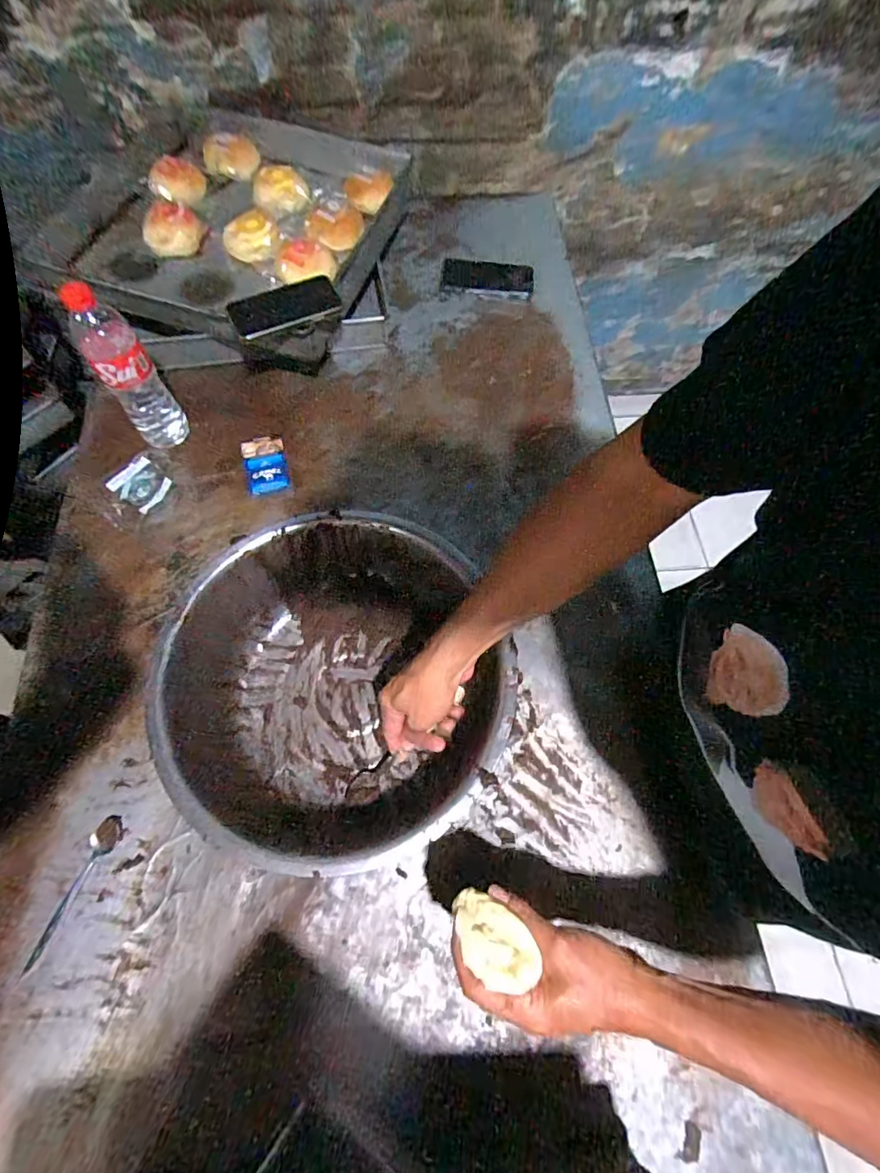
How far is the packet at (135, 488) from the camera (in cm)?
67.2
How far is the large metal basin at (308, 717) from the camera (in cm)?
54.0
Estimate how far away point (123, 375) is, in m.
0.598
